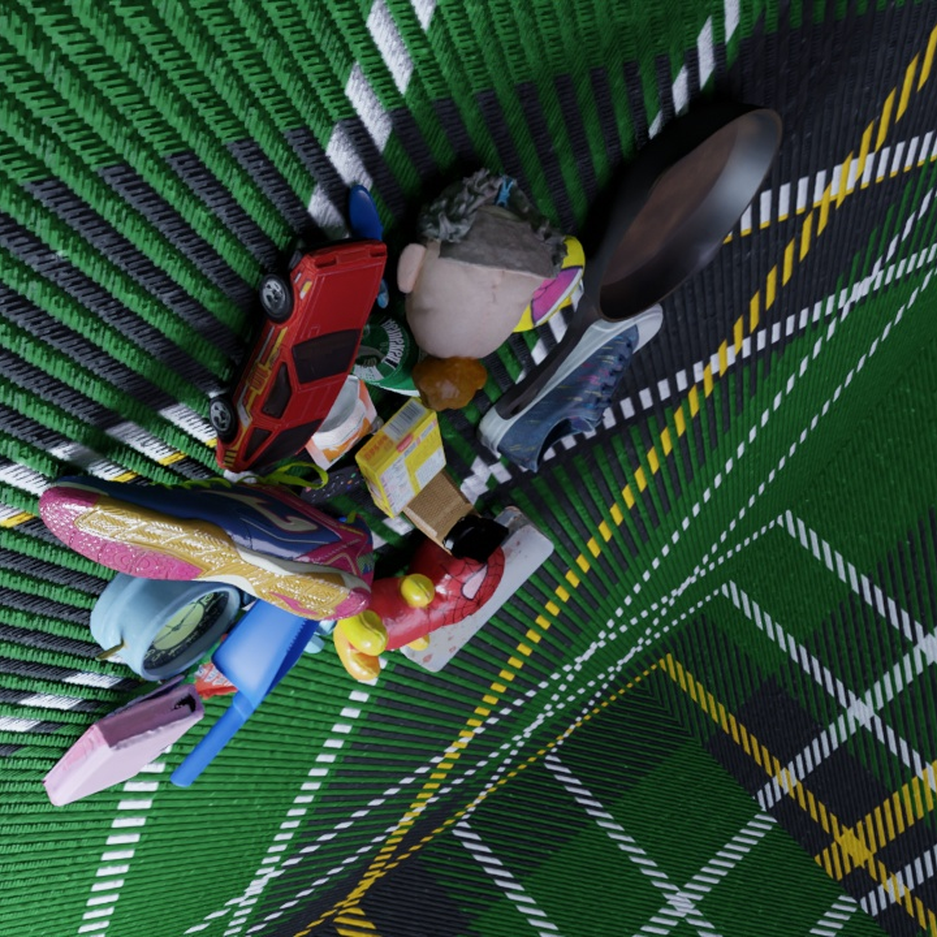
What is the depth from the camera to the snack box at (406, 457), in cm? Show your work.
Edge pixels: (437, 419), (369, 491)
True size across the line of sight ≈ 8.9 cm
Size in pixels = √((437 - 369)² + (491 - 419)²) = 99 px
Focal length ≈ 1190 px
Depth = focal length · true size / size in pixels = 1190 · 8.9 / 99 = 107.0 cm
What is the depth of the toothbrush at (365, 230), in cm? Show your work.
Edge pixels: (351, 187), (387, 305)
True size across the line of sight ≈ 8.4 cm
Size in pixels = √((387 - 351)² + (305 - 187)²) = 123 px
Depth = focal length · true size / size in pixels = 1190 · 8.4 / 123 = 81.3 cm
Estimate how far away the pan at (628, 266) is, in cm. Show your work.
Edge pixels: (732, 102), (508, 418)
True size across the line of sight ≈ 35.5 cm
Size in pixels = √((732 - 508)² + (418 - 102)²) = 387 px
Depth = focal length · true size / size in pixels = 1190 · 35.5 / 387 = 109.2 cm
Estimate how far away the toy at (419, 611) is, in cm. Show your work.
Edge pixels: (342, 664), (500, 543)
True size across the line of sight ≈ 21.7 cm
Size in pixels = √((500 - 342)² + (664 - 543)²) = 199 px
Depth = focal length · true size / size in pixels = 1190 · 21.7 / 199 = 129.8 cm
